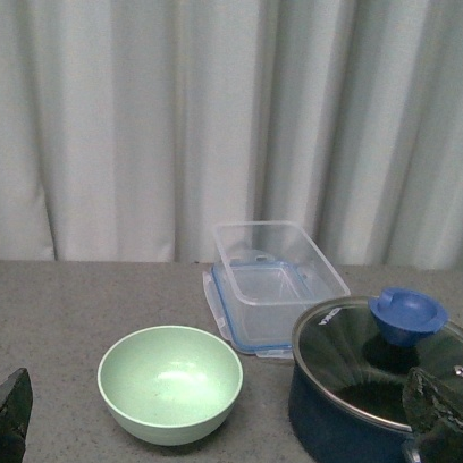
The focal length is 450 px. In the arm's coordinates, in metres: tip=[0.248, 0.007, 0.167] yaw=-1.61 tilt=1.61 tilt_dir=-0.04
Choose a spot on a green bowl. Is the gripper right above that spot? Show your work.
Green bowl: pixel (169, 382)
Going straight down, the gripper lands: below the picture
Gap right in the picture ≈ -0.019 m
Gap up in the picture ≈ 0.294 m
Picture right, in the arm's axes = (cos(yaw), sin(yaw)) = (cos(-1.61), sin(-1.61)) = (-0.039, -0.999)
Picture up, in the arm's axes = (-sin(yaw), cos(yaw)) = (0.999, -0.039)
Move = gap right × picture right + gap up × picture up = -0.019 × (-0.039, -0.999) + 0.294 × (0.999, -0.039) = (0.294, 0.008) m
Goal = tip + move = (0.248, 0.007) + (0.294, 0.008) = (0.542, 0.015) m
Distance to move = √(0.294² + 0.008²) = 0.294 m
Lined up (within 0.02 m)? 0.294 ≥ 0.02, so no
